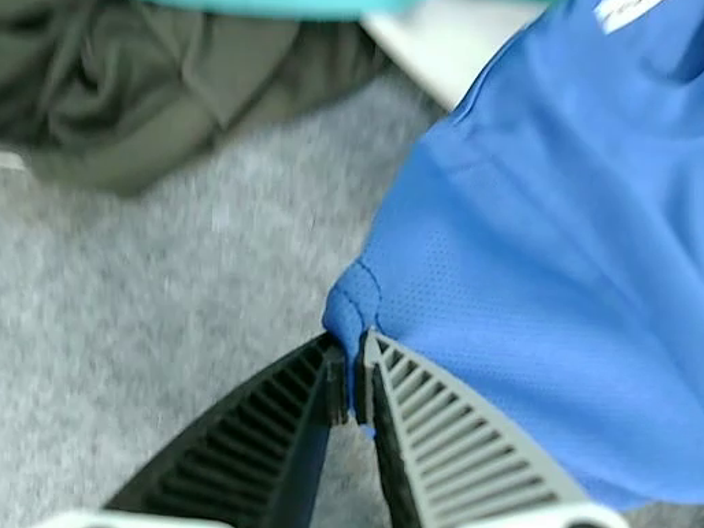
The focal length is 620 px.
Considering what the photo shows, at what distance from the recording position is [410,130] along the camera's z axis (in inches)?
9.79

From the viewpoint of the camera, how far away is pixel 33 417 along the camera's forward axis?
0.867ft

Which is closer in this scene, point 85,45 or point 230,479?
point 230,479

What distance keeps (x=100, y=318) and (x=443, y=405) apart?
198 mm

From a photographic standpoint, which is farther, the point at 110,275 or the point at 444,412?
the point at 110,275

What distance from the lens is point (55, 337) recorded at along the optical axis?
26.1 centimetres

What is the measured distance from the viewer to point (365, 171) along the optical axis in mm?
250

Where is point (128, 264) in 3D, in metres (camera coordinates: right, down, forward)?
(-0.091, 0.000, 0.257)

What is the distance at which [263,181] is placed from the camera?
251 millimetres

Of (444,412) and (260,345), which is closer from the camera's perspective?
(444,412)

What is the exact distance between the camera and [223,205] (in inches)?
9.96

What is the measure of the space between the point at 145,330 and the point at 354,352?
15.9 centimetres

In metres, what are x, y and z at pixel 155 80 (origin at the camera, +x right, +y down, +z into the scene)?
(-0.077, -0.072, 0.245)

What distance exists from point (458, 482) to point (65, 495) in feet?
0.77

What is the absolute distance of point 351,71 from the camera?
0.806 ft

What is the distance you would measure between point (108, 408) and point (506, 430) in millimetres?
212

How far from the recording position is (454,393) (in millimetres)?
104

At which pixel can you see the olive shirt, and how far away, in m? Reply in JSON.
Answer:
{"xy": [121, 90], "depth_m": 0.246}
